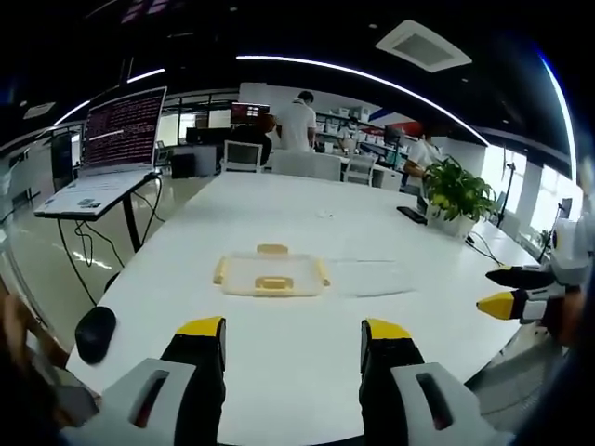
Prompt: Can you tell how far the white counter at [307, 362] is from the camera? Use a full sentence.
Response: Looking through the camera, the white counter at [307, 362] is about 205 millimetres away.

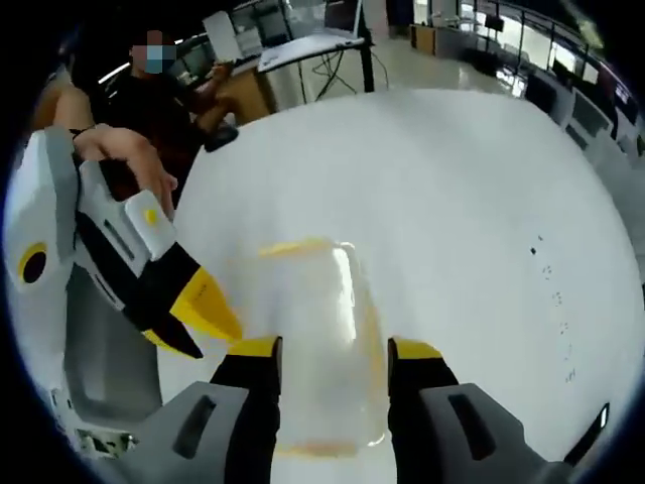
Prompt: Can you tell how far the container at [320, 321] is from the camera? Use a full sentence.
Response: Looking through the camera, the container at [320, 321] is about 219 millimetres away.

